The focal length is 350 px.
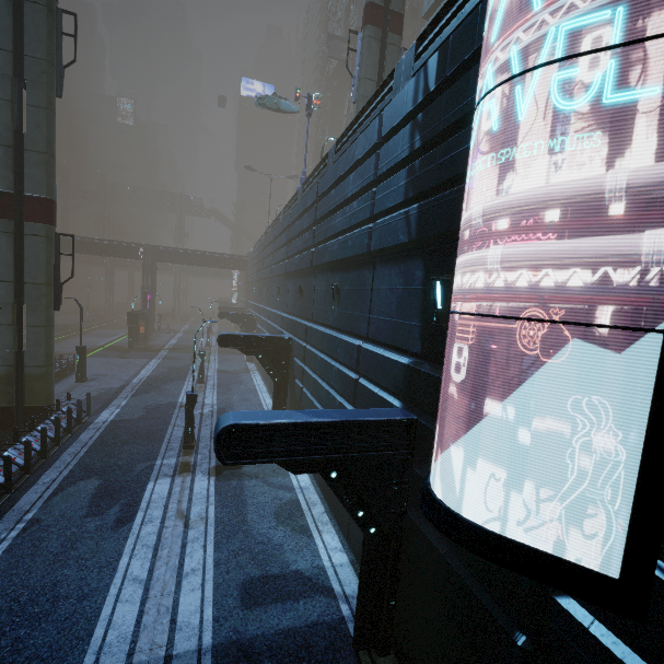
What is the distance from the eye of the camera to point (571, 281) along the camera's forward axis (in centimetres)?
409

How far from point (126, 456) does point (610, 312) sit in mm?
16242

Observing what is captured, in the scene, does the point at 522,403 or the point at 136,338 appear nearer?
the point at 522,403

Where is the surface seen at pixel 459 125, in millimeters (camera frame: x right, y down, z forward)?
(2190, -3533, 6019)

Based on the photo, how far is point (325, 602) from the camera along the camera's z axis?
8.10 metres

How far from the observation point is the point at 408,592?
22.7 ft

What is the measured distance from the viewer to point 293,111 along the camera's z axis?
32.3 metres

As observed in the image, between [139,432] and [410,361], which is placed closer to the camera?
[410,361]

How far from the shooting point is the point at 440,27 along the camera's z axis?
7466mm

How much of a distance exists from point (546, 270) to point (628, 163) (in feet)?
4.41

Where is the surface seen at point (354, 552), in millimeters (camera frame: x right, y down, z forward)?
(630, 6062, 9521)

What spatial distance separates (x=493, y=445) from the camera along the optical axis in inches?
188

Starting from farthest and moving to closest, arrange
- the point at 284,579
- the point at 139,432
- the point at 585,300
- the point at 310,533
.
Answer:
the point at 139,432 → the point at 310,533 → the point at 284,579 → the point at 585,300

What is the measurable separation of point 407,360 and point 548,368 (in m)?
3.09

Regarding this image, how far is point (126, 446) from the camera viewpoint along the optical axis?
15.0 meters

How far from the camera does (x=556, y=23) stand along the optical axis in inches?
167

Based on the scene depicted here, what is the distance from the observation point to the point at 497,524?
4679 mm

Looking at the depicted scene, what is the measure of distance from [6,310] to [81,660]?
46.8 ft

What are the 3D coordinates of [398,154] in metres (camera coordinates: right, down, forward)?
(1.51, -3.99, 7.94)

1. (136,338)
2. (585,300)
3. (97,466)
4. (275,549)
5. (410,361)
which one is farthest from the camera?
(136,338)

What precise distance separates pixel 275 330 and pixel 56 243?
39.5 ft

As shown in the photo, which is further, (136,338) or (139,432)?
(136,338)

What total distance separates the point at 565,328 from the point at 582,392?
29.5 inches
